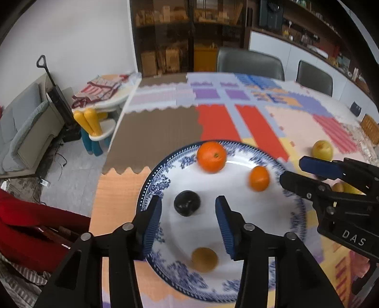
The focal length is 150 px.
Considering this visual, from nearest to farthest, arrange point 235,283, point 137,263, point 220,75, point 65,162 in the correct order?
point 235,283, point 137,263, point 220,75, point 65,162

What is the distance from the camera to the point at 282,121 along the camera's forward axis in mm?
299

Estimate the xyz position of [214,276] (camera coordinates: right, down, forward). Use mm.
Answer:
(26, 123, 109)

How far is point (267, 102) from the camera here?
1.177 ft

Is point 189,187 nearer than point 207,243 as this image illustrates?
No

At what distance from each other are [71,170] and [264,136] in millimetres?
1512

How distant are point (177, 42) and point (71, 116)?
1.38 meters

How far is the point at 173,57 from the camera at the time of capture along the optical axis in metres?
1.01

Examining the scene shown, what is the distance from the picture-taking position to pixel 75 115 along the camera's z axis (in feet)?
2.67

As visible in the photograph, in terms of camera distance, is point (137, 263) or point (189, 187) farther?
point (189, 187)

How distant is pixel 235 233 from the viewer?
71mm

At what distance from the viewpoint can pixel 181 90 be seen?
1.262 feet

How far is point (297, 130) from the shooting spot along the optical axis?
0.28m

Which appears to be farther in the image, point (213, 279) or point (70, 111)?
point (70, 111)

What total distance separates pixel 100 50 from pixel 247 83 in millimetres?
1409

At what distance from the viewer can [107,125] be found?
1.06 metres

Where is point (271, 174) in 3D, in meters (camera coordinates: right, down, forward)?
(0.119, 0.028, 0.191)

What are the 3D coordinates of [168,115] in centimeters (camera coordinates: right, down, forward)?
(-4.5, -8.2, 30.2)

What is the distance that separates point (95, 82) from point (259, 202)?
4.936ft

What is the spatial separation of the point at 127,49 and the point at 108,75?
1.059 ft

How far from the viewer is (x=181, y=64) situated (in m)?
1.07

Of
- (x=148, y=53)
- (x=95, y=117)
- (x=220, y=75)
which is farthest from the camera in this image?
(x=148, y=53)

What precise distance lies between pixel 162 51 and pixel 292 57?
1086 millimetres
